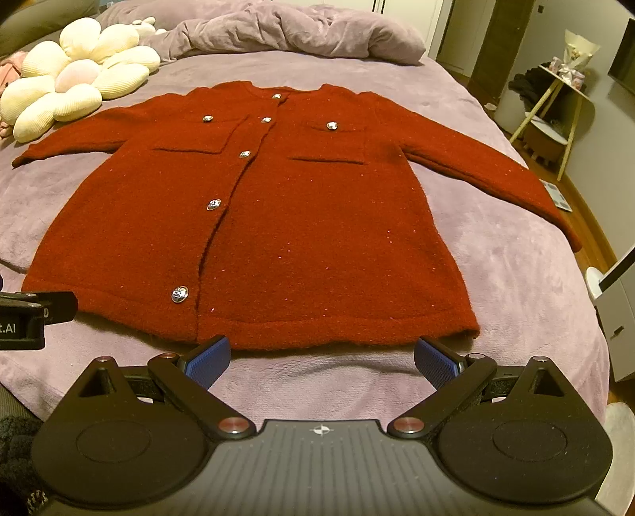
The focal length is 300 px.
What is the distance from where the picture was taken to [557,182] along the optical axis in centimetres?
158.7

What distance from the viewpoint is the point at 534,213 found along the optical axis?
0.409 metres

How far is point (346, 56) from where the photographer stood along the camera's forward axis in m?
0.823

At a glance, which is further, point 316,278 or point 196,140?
point 196,140

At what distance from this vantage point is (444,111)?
0.607 meters

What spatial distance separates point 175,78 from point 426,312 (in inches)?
34.32

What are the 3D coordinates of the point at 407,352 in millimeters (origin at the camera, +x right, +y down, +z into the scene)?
(76, 74, 247)

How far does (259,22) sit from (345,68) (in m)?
0.383

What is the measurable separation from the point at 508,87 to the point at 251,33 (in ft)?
6.806

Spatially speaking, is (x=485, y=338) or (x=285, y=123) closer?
(x=485, y=338)

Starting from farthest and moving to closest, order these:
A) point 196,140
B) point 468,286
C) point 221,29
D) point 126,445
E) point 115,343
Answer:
point 221,29 > point 196,140 > point 468,286 > point 115,343 > point 126,445

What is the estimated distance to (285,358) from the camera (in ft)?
0.788

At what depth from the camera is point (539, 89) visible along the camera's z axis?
1.404 m

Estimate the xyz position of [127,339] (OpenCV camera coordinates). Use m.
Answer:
(-0.186, 0.068, 0.233)

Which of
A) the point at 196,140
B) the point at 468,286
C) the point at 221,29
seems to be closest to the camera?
the point at 468,286

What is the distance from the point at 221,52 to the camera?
0.810 metres

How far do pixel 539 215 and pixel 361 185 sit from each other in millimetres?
333

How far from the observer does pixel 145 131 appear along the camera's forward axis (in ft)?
1.322

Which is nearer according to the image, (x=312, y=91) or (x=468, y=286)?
(x=468, y=286)

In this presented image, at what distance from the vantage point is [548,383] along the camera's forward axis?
66 mm

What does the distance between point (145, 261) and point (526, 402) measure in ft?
1.009

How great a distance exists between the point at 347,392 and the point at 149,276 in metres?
0.212

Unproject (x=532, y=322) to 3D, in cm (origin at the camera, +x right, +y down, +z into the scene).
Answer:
(24.0, 6.2, 27.2)
